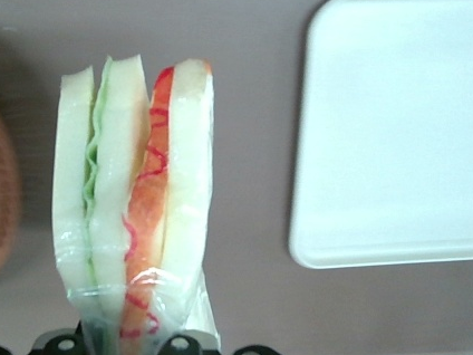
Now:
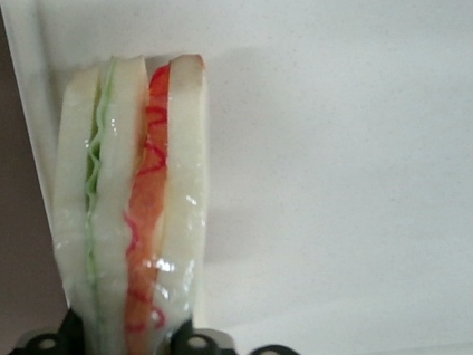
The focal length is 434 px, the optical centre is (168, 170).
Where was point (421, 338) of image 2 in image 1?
[468, 231]
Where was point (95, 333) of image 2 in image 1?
moved
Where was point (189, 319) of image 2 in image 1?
on the gripper
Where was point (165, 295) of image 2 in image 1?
moved
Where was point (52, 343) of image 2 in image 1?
on the gripper
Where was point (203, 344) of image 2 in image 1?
on the gripper
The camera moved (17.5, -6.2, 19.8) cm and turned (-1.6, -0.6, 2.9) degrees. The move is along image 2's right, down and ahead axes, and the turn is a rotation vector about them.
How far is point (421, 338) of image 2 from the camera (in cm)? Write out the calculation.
Match in image 1: (468, 231)
Lens distortion: small
Corrected for the turn = (468, 231) rotated by (1.6, 0.6, -2.9) degrees = (476, 204)
Shift in y = 204 - 338 = -134 px
Pixels from centre = 204 - 170 = 34 px
Depth = (focal length * move down - pixels from centre * move ahead) / shift = (434 * (-6.2) - 34 * 19.8) / (-134) = (-2690.8 - 673.2) / (-134) = -3364 / (-134) = 25.1 cm
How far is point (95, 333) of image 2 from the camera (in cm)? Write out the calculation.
Match in image 1: it moved, so can't triangulate
Depth ~ 12.2 cm
